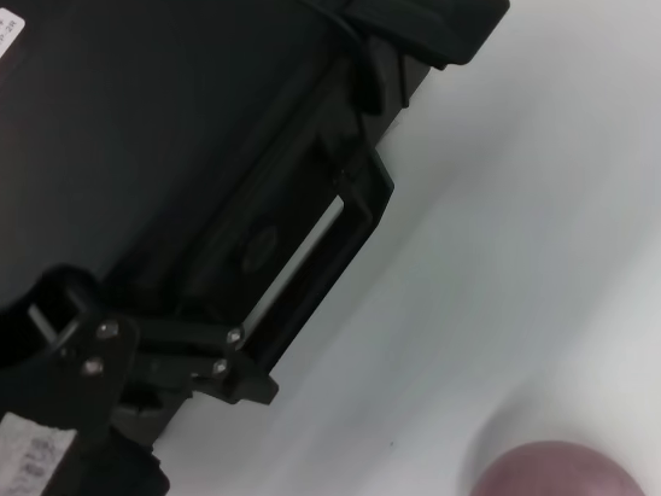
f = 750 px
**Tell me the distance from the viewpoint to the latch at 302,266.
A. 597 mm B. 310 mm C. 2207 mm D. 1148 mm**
B

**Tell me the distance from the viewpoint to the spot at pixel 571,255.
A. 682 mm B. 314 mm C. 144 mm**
B

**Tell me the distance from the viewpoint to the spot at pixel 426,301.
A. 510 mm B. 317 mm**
B

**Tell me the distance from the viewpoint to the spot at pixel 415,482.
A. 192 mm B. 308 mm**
B

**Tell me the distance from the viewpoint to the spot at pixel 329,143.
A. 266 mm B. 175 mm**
A

